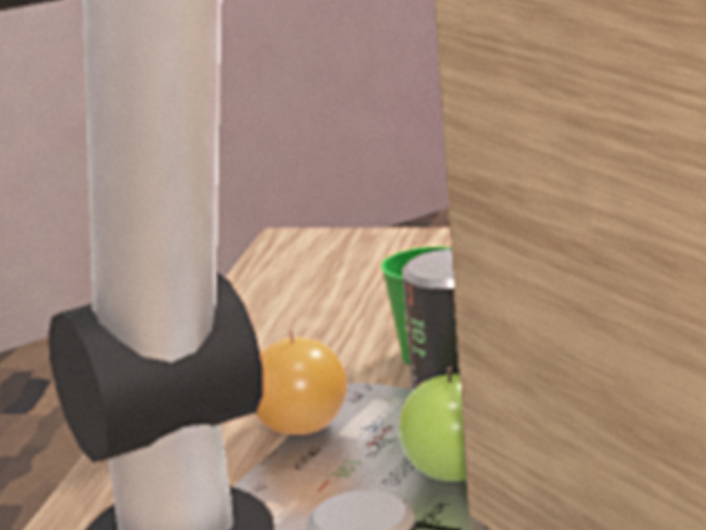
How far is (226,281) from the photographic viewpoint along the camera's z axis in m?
0.995

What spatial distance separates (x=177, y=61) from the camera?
0.848 m

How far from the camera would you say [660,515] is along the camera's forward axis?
2.982ft

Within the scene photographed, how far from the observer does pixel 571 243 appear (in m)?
0.917

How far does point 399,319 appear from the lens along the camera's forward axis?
4.261 feet

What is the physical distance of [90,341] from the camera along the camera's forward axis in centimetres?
94.5

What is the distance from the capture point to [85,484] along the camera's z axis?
117.6 cm

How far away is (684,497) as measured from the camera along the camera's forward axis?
886mm
